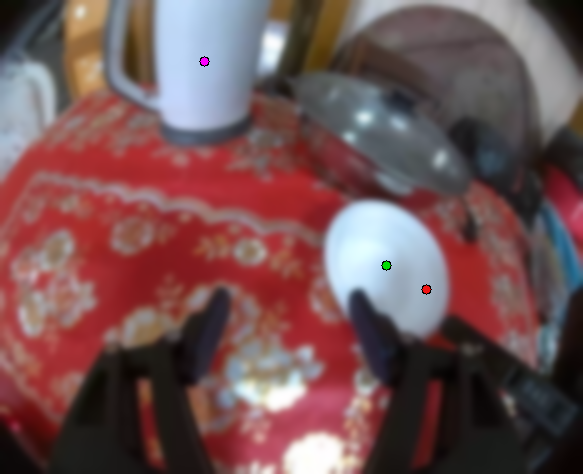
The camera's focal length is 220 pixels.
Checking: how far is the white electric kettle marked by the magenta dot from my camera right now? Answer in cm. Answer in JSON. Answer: {"answer_cm": 16.9}
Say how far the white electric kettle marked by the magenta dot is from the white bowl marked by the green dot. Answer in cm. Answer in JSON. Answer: {"answer_cm": 28.2}
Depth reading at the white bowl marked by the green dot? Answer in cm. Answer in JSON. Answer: {"answer_cm": 20.6}
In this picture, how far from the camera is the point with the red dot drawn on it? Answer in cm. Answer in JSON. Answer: {"answer_cm": 18.7}
